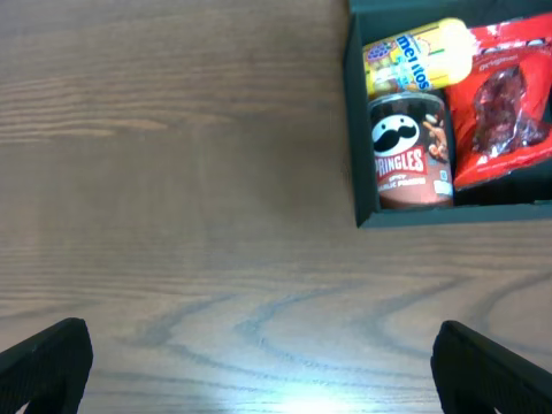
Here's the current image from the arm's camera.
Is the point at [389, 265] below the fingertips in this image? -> No.
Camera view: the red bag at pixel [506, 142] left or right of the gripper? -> Right.
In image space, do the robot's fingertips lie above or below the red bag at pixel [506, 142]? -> Below.
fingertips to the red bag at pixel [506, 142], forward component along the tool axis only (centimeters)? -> 24.0 centimeters.
